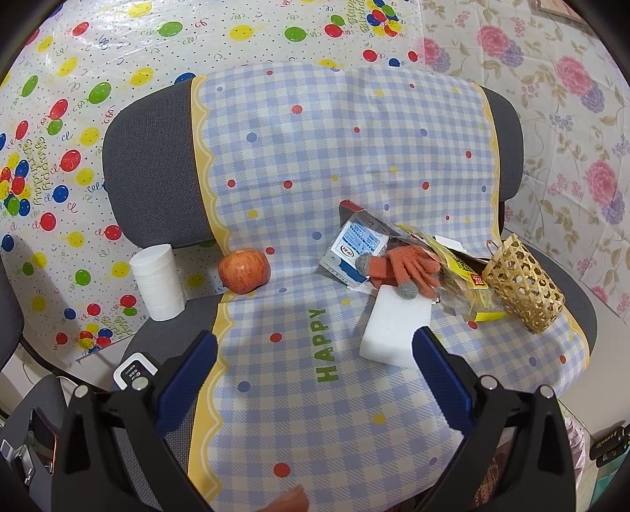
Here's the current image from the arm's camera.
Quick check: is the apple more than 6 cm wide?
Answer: yes
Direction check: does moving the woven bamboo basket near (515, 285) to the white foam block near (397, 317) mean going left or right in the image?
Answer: left
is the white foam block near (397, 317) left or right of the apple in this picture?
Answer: right
